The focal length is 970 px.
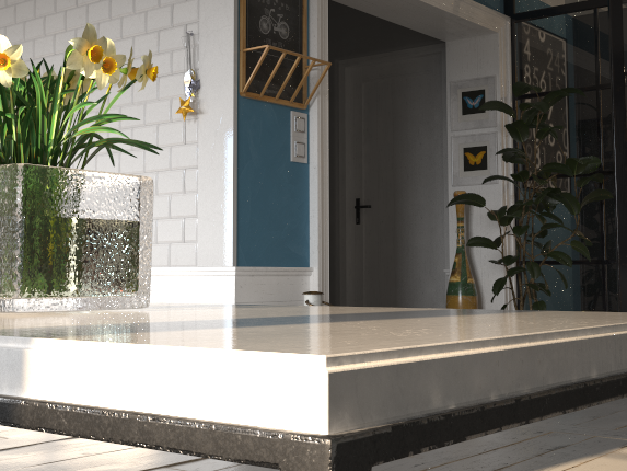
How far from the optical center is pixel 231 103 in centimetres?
454

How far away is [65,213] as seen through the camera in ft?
3.80

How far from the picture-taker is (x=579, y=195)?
607 centimetres

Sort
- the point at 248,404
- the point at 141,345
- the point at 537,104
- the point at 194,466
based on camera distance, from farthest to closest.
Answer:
the point at 537,104
the point at 194,466
the point at 141,345
the point at 248,404

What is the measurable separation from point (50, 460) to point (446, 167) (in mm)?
4752

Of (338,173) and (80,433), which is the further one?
(338,173)

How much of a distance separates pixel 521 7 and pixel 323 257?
9.18 ft

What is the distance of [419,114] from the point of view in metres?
7.47

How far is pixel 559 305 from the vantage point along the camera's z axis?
6487mm

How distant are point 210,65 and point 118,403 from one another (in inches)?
162

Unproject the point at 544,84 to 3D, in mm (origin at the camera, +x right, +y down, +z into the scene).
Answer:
(1583, -1032, 6589)

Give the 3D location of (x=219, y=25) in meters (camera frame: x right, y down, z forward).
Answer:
(-0.45, -1.01, 4.61)

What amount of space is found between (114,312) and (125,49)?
406 cm

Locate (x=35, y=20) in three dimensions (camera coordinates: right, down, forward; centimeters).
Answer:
(-160, -124, 553)

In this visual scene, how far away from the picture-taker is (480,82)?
671 centimetres

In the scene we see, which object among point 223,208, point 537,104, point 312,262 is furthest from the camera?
point 537,104

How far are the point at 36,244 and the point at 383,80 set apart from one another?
22.1 feet

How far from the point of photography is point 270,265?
473 cm

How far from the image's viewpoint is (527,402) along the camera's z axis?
0.70 meters

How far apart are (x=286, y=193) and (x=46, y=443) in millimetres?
1945

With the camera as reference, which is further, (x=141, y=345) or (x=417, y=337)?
(x=417, y=337)

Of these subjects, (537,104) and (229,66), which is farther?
(537,104)

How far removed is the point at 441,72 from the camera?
24.1 feet
